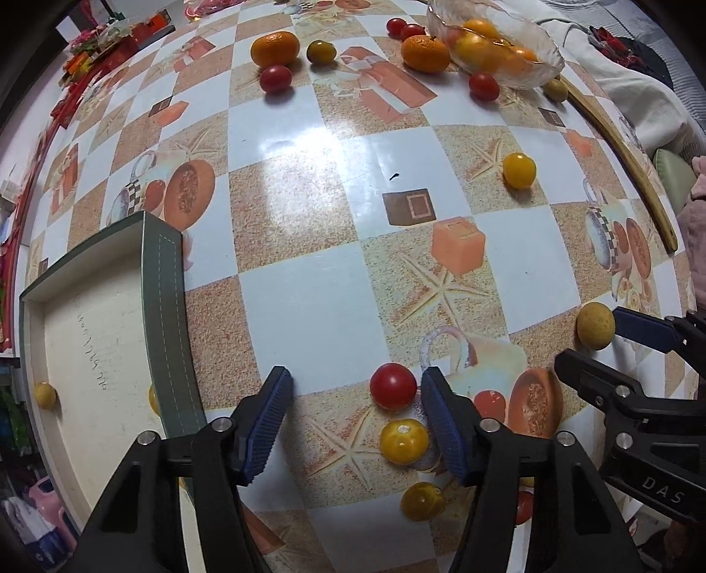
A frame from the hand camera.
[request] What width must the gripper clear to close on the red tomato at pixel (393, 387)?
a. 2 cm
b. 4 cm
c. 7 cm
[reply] a. 2 cm
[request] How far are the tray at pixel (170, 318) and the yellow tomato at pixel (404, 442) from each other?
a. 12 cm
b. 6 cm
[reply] a. 12 cm
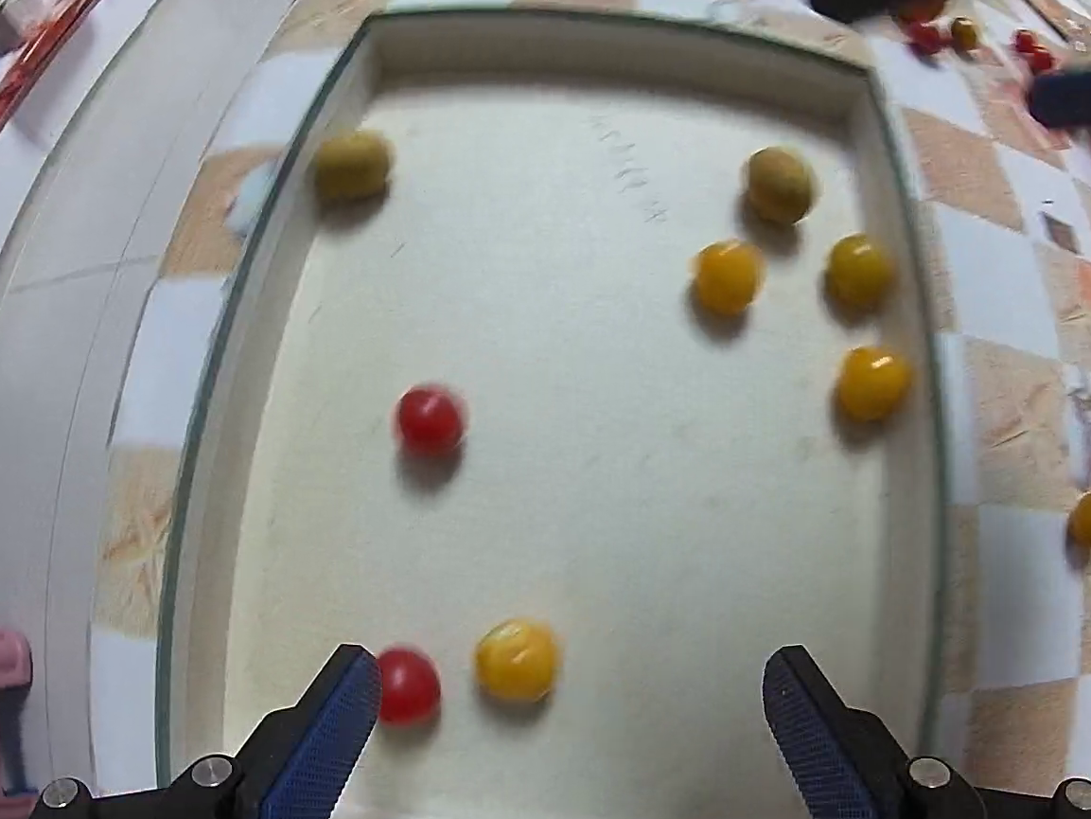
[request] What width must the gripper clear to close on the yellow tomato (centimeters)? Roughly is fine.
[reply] 2 cm.
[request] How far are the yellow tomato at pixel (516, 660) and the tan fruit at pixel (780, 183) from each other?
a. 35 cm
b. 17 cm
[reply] b. 17 cm
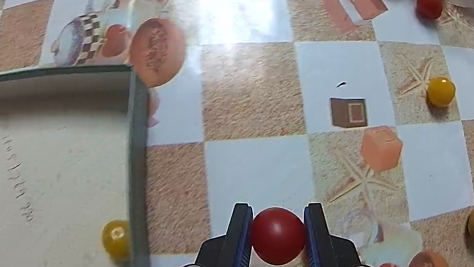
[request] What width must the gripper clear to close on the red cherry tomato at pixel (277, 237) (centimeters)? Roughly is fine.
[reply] 2 cm.
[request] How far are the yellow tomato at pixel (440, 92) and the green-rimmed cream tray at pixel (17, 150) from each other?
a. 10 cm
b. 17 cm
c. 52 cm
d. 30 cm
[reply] d. 30 cm
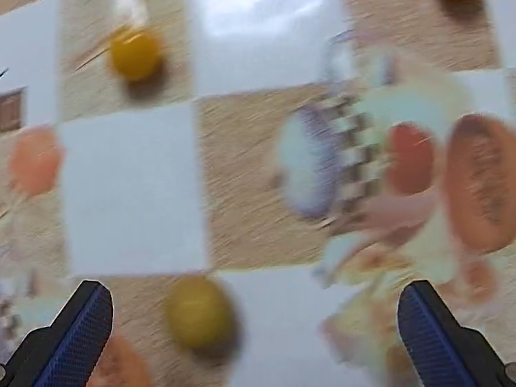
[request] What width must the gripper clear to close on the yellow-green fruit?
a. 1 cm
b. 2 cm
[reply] b. 2 cm
